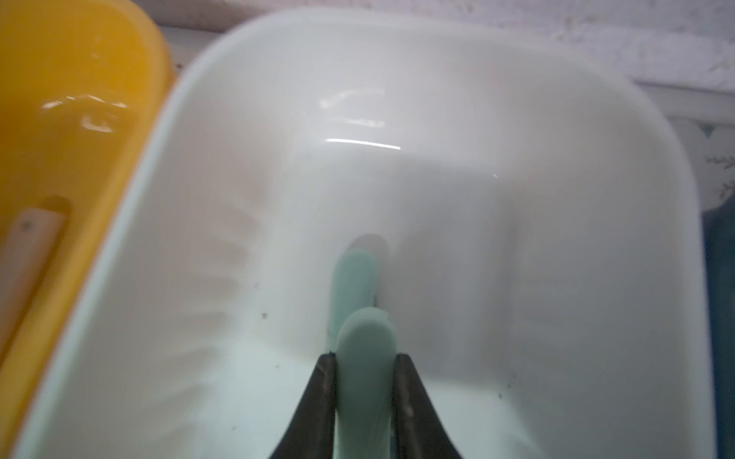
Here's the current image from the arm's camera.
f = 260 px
Camera distance of the flat mint-teal fruit knife at pixel 365,390?

From the viewpoint of this photo, the flat mint-teal fruit knife at pixel 365,390 is 0.094 metres away.

What's the range from the camera to pixel 499,207?

Relative to the camera, pixel 499,207 sits at a depth of 0.136 metres.

Find the difference in distance from the camera, pixel 282,368 versus pixel 122,328.

Relative to the camera, pixel 282,368 is deeper than pixel 122,328 by 0.044 metres.

Not the pixel distance, the real one: how far is pixel 381,129 from the flat mint-teal fruit knife at pixel 365,390?

The Euclidean distance from pixel 381,129 to the flat mint-teal fruit knife at pixel 365,390 measures 0.114 metres.

what depth is pixel 352,134 at

From the lens, pixel 352,134 is about 0.141 metres away.

Give me the depth of pixel 374,160.

The camera is separated from pixel 374,160 by 0.143 metres.

What is the depth value of pixel 381,129?

In this image, the depth of pixel 381,129 is roughly 0.138 metres.

